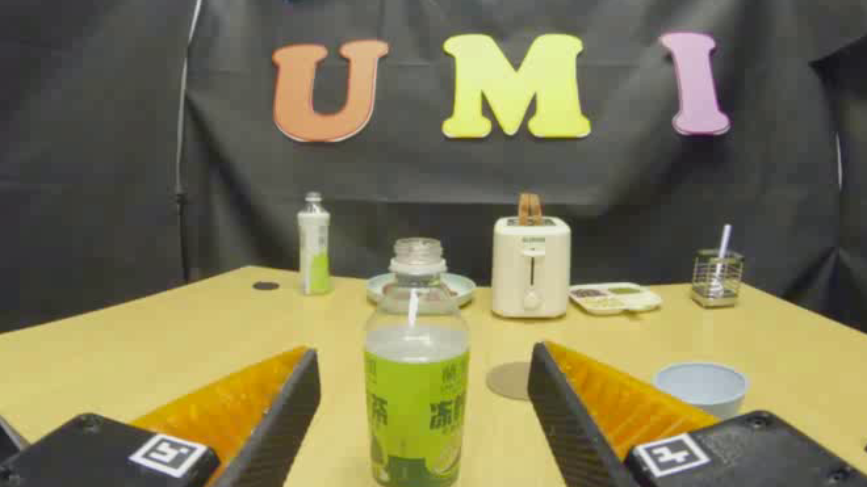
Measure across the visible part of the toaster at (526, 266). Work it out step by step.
Actual size ~ 11.8 cm
Opposite edges: (491, 266), (569, 266)
Size in pixels = 569 - 491 = 78 px
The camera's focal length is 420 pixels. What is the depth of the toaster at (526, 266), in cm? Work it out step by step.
Distance from the camera = focal length * actual size / size in pixels = 420 * 11.8 / 78 = 63.5 cm
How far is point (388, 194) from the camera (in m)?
0.95
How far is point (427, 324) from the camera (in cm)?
19.4
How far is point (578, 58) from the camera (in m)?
0.91
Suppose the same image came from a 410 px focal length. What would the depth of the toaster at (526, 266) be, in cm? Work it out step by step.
Distance from the camera = focal length * actual size / size in pixels = 410 * 11.8 / 78 = 62.0 cm
